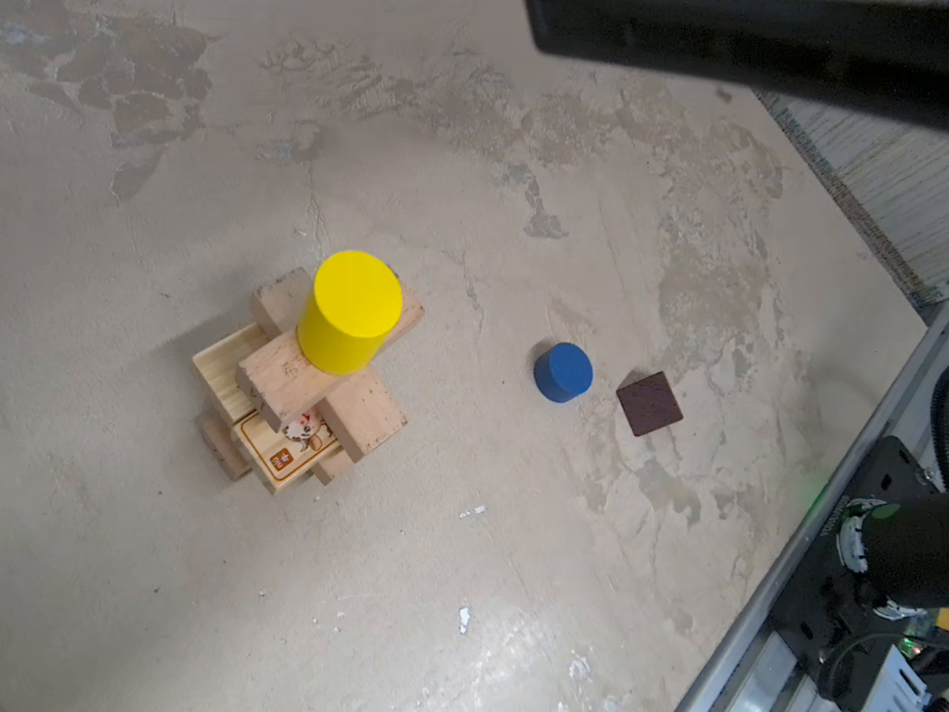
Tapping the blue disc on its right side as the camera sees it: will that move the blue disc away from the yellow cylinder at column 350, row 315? no
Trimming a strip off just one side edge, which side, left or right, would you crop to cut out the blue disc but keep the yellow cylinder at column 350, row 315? right
